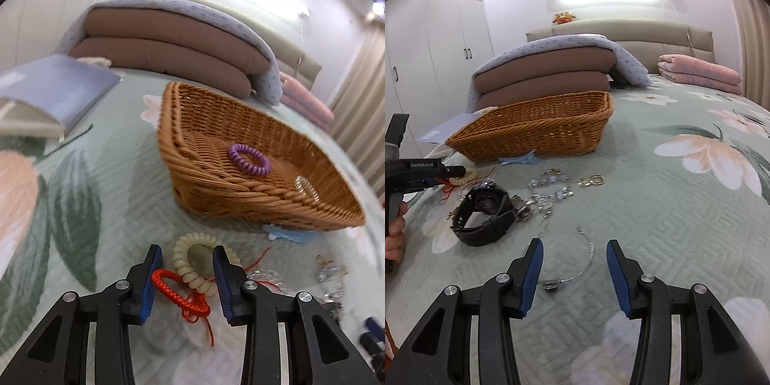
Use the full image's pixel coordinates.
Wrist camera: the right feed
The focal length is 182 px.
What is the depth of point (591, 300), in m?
0.110
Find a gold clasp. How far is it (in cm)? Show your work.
Location: (591, 180)
Opposite edges: (579, 182), (604, 179)
Size in the image = sqrt((604 - 579)^2 + (182 - 179)^2) = 25 px
Physical size ≈ 2.9 cm
Distance from the camera = focal length * physical size / size in the image = 182 * 2.9 / 25 = 21.1 cm
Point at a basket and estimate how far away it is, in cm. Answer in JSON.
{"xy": [540, 127], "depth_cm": 20.9}
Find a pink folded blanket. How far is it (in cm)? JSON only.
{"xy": [700, 74], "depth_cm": 80.6}
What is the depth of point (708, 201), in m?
0.154
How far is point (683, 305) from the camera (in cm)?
6.1
